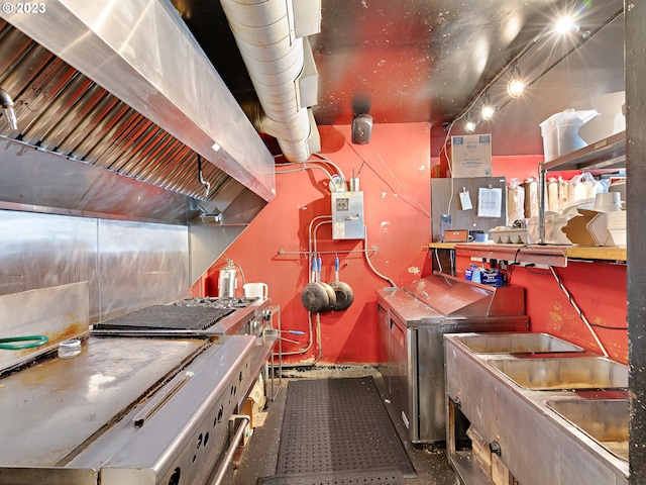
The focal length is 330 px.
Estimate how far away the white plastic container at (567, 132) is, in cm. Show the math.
Edge pixels: (541, 136), (597, 113)
Physical span ≈ 29.6 cm
Span in pixels = √((597 − 541)² + (136 − 113)²) = 61 px
Distance from the camera = focal length × physical span ÷ span in pixels = 330 × 29.6 ÷ 61 = 160.1 cm
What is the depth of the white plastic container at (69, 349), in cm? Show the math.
Edge pixels: (57, 348), (81, 348)
Physical span ≈ 10.3 cm
Span in pixels = 81 − 57 = 24 px
Distance from the camera = focal length × physical span ÷ span in pixels = 330 × 10.3 ÷ 24 = 141.6 cm
